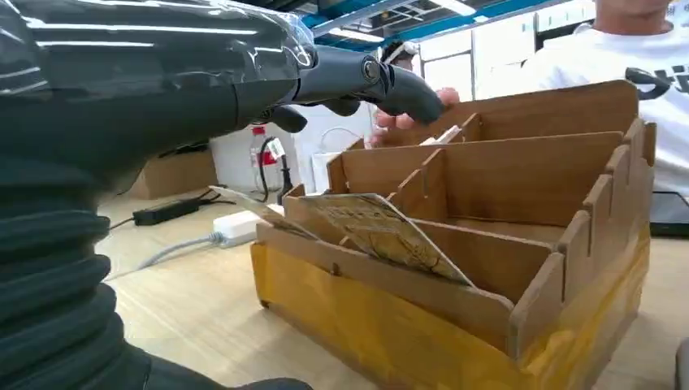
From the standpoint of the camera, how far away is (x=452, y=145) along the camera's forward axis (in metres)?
0.220

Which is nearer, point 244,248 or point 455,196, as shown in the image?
point 455,196

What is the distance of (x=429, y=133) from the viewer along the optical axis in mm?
289

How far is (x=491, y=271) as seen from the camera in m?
0.140

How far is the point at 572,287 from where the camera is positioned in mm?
125

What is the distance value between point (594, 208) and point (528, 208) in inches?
2.72

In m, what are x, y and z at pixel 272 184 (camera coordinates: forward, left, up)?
(0.808, 0.180, 0.030)

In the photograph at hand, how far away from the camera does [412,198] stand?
21.3cm

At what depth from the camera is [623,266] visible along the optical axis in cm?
16.6

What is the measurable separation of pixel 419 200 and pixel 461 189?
31 mm

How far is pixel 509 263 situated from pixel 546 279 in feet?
0.072

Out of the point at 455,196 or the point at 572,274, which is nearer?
the point at 572,274

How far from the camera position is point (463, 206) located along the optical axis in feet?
0.748

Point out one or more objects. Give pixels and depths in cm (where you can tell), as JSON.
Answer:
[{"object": "box", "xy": [528, 162], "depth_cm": 19.2}, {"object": "card", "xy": [382, 232]}]

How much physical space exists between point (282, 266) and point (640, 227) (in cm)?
20.0

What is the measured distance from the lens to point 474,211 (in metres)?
0.223

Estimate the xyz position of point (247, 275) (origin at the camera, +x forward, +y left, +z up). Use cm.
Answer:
(32.6, 9.7, -7.4)

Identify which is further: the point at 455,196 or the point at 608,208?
the point at 455,196
